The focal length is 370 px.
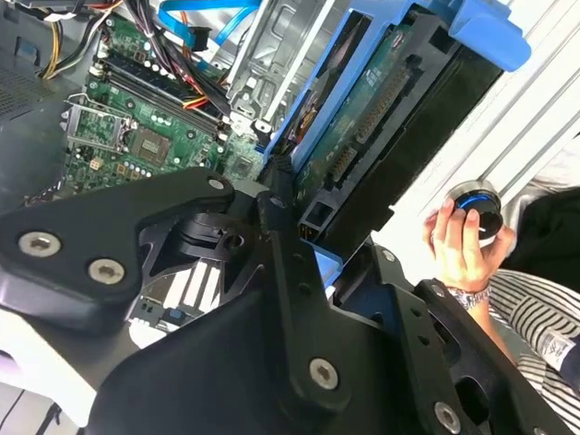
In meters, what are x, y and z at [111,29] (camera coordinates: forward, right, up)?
(0.378, -0.188, 0.198)

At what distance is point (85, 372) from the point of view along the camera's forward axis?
5.8cm

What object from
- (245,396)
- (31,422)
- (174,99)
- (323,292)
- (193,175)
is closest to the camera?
(245,396)

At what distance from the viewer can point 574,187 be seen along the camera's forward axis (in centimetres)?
68.4

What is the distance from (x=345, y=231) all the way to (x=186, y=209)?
5.3 centimetres

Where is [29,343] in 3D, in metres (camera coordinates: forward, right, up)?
(0.061, -0.044, -0.021)

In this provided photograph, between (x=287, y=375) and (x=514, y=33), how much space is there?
0.09m

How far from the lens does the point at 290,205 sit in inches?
4.77

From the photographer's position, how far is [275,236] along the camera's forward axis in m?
0.09

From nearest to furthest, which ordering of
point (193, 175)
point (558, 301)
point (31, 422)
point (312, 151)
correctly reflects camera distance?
point (193, 175) < point (312, 151) < point (558, 301) < point (31, 422)

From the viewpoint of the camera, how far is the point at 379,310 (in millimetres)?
99

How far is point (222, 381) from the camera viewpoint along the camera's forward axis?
6.2 cm

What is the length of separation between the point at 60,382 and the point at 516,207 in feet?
2.76

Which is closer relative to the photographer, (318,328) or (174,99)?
(318,328)

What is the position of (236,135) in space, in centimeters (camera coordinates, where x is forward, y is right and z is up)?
(43.5, -6.4, 9.8)

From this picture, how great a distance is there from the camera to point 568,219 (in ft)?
2.23

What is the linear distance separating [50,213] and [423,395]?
0.08 m

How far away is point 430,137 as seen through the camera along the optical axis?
0.10m

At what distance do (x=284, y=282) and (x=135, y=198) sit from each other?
0.04m

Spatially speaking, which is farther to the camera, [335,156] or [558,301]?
[558,301]

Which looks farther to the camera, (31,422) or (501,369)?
(31,422)

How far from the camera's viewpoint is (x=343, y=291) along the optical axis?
0.408ft

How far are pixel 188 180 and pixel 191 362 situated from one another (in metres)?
0.06
